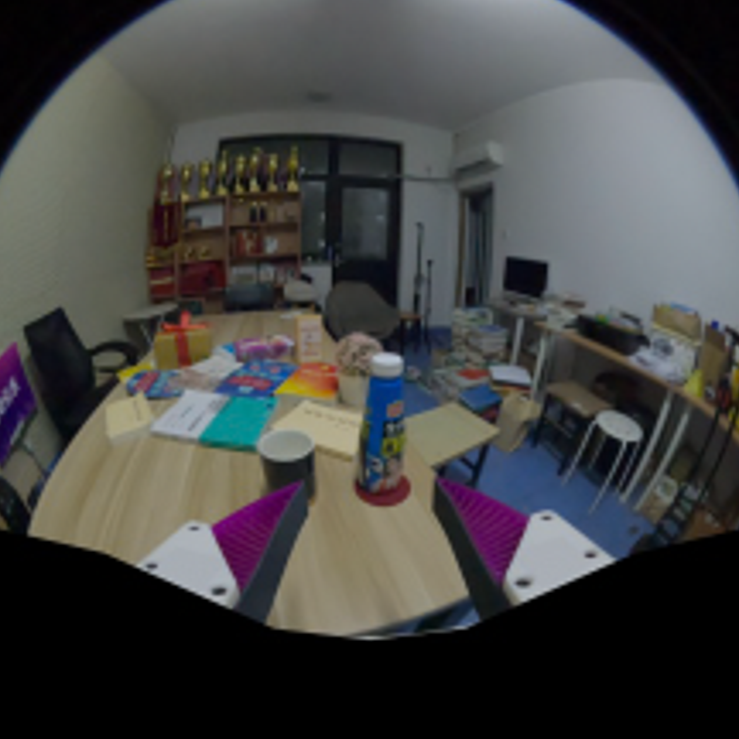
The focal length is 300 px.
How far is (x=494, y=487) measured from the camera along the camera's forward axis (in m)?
1.540

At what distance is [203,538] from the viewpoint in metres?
0.082

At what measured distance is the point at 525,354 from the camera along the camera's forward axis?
2.548 metres

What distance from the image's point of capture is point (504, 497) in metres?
1.453

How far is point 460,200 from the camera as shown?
3.481 meters

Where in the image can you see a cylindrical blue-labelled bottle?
[384, 429]

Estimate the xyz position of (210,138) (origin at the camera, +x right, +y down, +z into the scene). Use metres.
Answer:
(-1.930, -2.783, 2.332)

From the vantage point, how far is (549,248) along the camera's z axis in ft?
6.837

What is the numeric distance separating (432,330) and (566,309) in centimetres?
262.7

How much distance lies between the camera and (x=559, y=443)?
6.167ft

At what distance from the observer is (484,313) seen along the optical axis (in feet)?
8.175

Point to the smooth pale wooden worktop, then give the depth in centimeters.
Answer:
(141,484), 39.3 centimeters

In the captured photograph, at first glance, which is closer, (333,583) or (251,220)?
(333,583)

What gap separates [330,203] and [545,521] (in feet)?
12.471

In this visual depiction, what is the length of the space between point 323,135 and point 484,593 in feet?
13.239

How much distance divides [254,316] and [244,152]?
2.598 m

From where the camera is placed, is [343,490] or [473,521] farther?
[343,490]

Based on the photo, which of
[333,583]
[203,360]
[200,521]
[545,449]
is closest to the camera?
[333,583]

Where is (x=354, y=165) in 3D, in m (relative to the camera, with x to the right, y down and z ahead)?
(-0.197, -2.545, 3.104)
